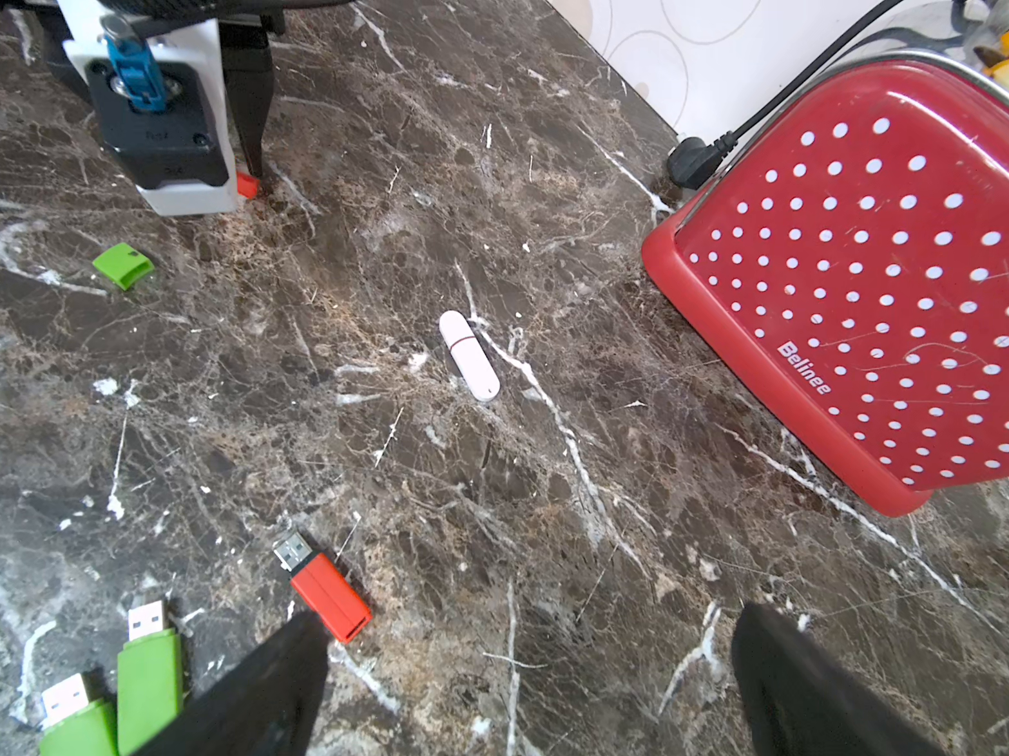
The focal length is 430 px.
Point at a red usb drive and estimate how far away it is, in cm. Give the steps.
Position in the image: (318, 583)
Edge pixels: (283, 539), (359, 631)
Size in pixels = √((359 - 283)² + (631 - 539)²) = 119 px
Real size ≈ 5.5 cm
Distance from the camera = focal length × real size / size in pixels = 430 × 5.5 / 119 = 19.9 cm
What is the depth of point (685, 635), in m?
0.259
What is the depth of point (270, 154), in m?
0.285
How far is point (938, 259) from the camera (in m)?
0.221
